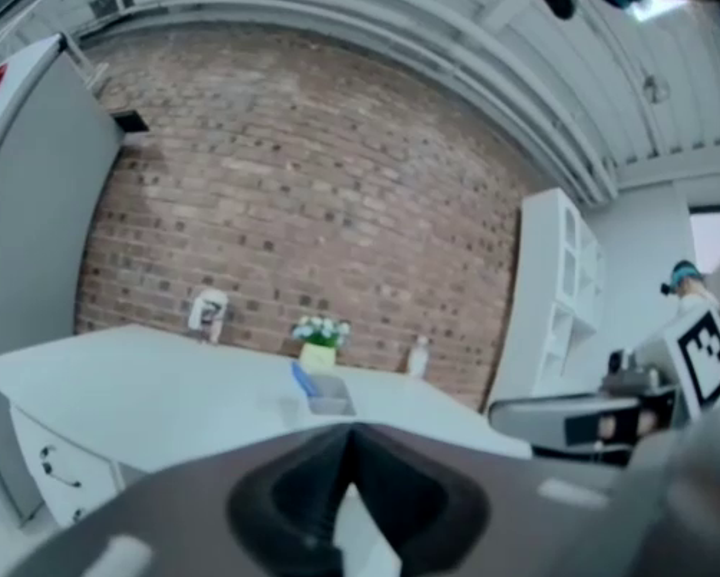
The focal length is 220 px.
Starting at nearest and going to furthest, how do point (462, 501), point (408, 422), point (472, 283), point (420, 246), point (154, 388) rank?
point (462, 501), point (154, 388), point (408, 422), point (420, 246), point (472, 283)

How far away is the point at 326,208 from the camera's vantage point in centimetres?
83.2

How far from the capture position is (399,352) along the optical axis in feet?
3.010

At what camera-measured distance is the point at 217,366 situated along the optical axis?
485 millimetres

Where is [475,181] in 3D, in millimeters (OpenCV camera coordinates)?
(649, -613, 1109)

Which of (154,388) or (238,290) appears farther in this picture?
(238,290)

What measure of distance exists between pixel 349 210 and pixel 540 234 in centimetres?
106.0

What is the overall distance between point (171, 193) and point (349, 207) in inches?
27.77

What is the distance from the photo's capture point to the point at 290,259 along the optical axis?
0.782 metres

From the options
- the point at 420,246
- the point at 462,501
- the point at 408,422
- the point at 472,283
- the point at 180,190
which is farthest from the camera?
the point at 472,283

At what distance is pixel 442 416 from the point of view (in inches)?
19.93

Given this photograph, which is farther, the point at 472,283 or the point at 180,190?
the point at 472,283

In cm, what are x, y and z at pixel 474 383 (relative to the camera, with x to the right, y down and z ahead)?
(65.2, 52.2, 107.3)

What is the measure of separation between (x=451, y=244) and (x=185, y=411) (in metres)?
1.143

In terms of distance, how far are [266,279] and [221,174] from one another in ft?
1.488

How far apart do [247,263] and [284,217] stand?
0.725 feet

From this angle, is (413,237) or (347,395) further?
(413,237)

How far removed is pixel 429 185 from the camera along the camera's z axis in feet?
3.273

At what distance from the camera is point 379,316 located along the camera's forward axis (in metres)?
0.890

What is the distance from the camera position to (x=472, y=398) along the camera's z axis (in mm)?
1072

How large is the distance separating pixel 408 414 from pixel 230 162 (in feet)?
3.465

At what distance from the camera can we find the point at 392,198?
927 mm

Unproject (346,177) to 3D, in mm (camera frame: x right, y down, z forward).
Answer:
(-52, -465, 864)
